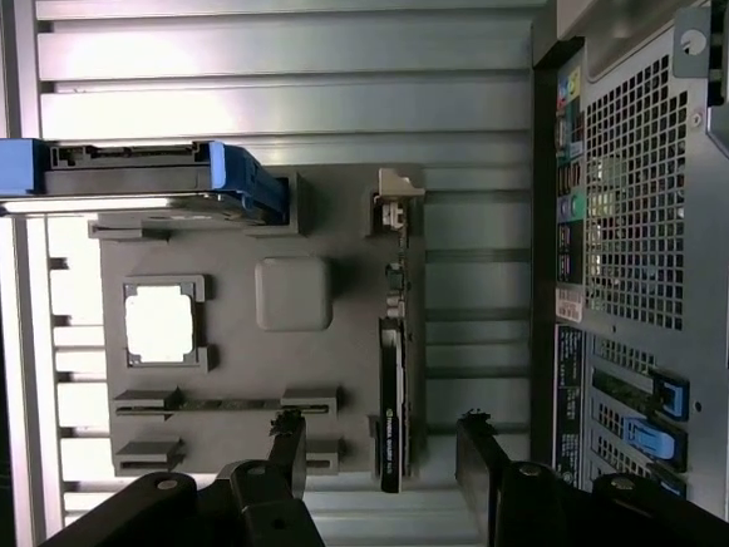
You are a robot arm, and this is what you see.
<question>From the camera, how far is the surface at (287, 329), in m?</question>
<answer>0.191 metres</answer>
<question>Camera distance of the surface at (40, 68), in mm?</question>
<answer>332 millimetres</answer>
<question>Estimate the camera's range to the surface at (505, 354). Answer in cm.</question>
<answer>33.7 centimetres</answer>
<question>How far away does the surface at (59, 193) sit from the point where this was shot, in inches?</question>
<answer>7.1 inches</answer>
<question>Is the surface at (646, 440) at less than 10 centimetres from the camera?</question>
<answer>no</answer>
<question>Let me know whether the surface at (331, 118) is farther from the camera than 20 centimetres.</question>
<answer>yes</answer>
